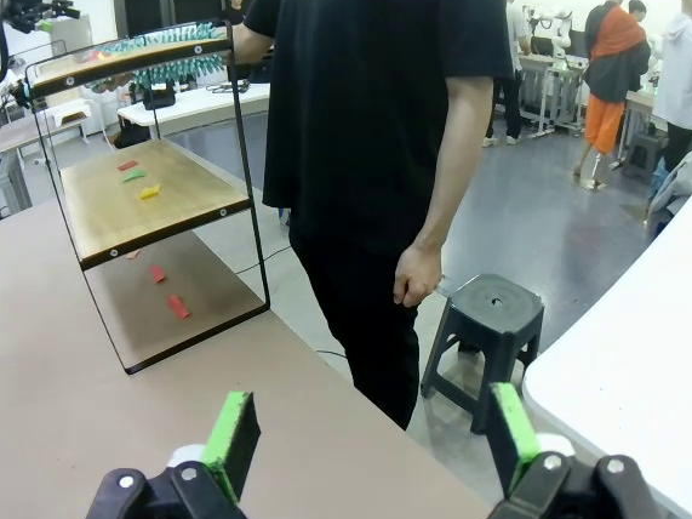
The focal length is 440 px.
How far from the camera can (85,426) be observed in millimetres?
405

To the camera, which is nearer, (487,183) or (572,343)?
(572,343)

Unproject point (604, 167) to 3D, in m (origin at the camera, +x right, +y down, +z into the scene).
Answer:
(2.383, -0.854, 3.487)

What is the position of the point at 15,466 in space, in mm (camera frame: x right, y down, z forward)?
(-372, 230, 345)

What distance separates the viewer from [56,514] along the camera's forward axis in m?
0.31

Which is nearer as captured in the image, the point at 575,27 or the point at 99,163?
the point at 99,163

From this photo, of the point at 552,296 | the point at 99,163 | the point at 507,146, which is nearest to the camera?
the point at 99,163

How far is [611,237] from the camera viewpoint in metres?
2.43

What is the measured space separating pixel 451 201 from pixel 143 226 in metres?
0.44

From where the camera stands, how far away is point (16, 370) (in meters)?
0.47

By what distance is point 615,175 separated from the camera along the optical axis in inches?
131.66

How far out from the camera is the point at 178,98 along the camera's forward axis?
2070 millimetres

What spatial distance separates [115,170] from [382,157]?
42.9 cm

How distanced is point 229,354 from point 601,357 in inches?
18.18

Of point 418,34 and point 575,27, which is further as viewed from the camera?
point 575,27

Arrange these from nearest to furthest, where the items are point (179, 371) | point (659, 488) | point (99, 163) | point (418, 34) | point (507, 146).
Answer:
point (659, 488)
point (179, 371)
point (418, 34)
point (99, 163)
point (507, 146)

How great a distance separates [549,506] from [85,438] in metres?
0.48

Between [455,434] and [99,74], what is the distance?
136.9cm

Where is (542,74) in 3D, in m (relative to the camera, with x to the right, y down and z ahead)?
(2.167, -2.052, 4.195)

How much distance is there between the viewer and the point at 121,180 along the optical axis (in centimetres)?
58.7

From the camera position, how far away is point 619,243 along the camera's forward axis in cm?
237.3

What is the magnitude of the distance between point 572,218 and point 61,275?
2.84 m

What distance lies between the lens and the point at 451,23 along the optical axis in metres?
0.52
